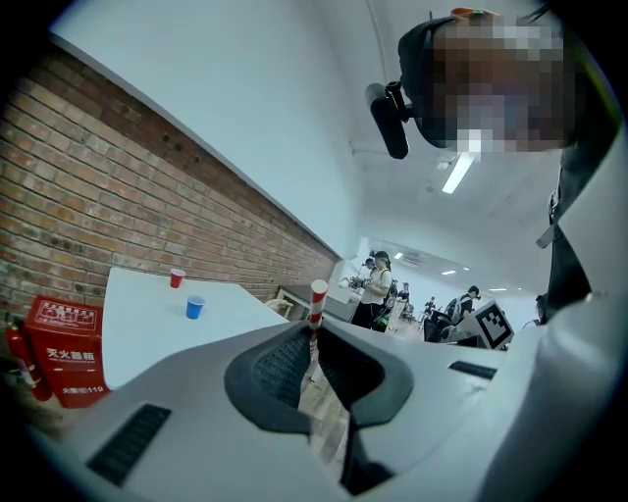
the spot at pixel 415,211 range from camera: 9 feet
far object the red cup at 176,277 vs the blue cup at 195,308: the red cup
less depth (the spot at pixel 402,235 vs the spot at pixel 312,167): the spot at pixel 312,167
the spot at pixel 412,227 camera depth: 9 feet
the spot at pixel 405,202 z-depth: 10 feet
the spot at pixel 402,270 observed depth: 15 feet
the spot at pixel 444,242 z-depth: 8 feet
